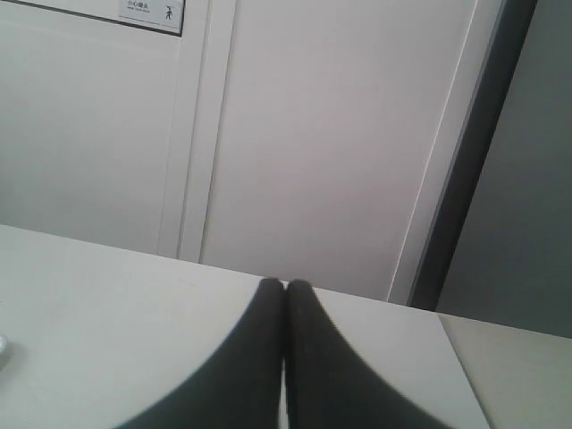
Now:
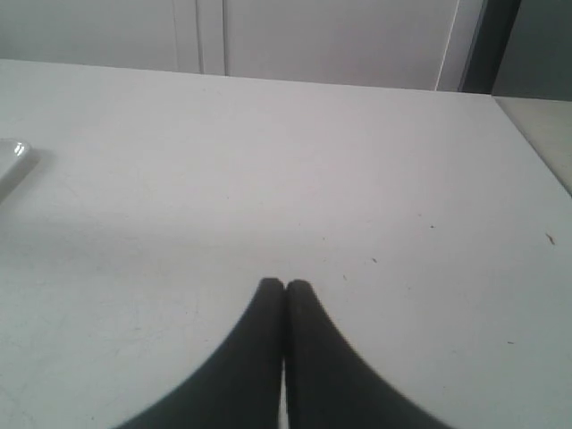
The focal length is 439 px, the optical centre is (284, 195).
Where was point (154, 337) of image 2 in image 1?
out of view
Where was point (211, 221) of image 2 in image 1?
out of view
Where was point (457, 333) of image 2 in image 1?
out of view
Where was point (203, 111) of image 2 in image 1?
[176, 306]
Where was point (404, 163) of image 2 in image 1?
hidden
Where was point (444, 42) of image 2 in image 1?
[400, 240]
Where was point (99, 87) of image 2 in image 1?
[83, 268]
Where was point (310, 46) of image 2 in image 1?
[282, 228]
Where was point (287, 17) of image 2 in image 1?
[264, 202]
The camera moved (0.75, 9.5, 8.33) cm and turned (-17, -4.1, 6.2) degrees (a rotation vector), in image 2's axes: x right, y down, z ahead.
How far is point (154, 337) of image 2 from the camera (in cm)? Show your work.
In image 1: out of view, so can't triangulate
Depth ≈ 30.3 cm
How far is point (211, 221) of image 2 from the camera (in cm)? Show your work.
In image 1: out of view, so can't triangulate
Depth ≈ 40.9 cm
